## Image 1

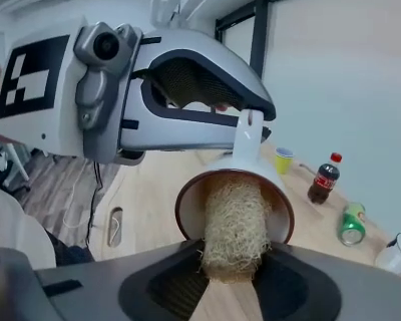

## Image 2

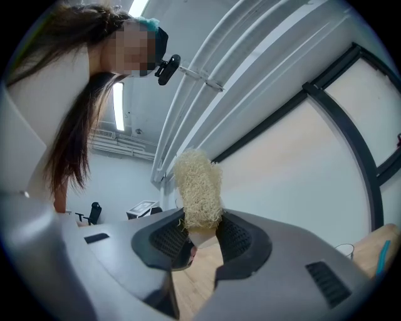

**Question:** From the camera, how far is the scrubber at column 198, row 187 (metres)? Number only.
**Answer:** 0.100

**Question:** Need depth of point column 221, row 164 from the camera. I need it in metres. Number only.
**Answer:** 1.387

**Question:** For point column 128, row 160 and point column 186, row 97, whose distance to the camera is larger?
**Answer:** point column 128, row 160

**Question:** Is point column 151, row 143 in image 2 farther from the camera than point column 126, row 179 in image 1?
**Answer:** Yep.

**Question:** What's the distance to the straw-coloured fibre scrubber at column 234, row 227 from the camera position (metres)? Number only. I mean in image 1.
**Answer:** 0.092

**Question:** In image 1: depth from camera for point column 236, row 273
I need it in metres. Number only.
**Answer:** 0.083

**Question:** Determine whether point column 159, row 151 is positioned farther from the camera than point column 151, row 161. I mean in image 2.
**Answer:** Nope.

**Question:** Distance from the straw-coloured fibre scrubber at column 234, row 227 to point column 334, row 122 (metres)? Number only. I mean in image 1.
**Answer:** 0.921

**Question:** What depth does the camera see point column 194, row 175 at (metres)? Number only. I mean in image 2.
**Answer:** 0.105

